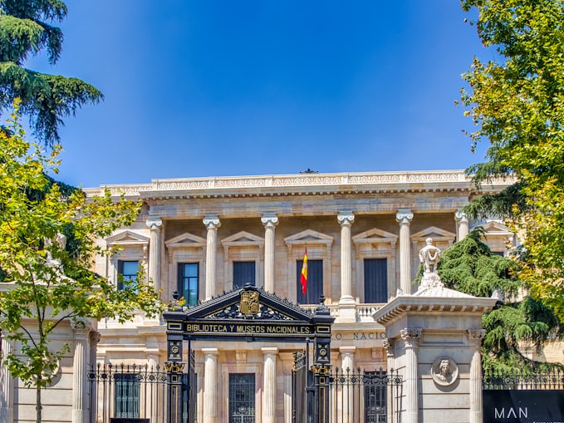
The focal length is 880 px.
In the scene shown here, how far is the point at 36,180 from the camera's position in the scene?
15.7 meters

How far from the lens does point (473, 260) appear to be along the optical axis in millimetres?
28971

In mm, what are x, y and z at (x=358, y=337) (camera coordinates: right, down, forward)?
(3699, 6114, 42472)

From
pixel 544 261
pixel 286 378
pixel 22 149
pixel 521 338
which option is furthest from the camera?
pixel 286 378

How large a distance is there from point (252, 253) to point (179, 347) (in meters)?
28.0

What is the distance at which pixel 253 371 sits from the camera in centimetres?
4337

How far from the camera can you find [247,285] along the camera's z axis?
18857 mm

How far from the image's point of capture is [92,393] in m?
18.5

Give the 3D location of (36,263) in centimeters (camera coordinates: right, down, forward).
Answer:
(-431, 91, 1542)

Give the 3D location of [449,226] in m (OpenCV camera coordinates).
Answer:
(8.68, 0.78, 45.53)

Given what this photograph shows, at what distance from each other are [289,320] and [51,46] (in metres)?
15.1

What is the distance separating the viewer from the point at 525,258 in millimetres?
23572

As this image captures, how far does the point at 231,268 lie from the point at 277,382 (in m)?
7.28

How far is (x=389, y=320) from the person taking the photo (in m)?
19.1

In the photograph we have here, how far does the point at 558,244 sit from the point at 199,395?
89.4ft

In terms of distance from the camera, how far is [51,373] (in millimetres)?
17855

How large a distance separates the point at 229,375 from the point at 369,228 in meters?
10.6

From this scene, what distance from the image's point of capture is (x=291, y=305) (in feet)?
62.1

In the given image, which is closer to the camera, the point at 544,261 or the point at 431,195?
the point at 544,261

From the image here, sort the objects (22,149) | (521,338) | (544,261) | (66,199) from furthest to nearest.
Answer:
(66,199) > (521,338) > (544,261) > (22,149)

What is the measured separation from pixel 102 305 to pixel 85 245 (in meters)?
1.27

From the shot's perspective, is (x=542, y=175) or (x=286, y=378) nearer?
(x=542, y=175)

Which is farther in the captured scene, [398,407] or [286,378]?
[286,378]
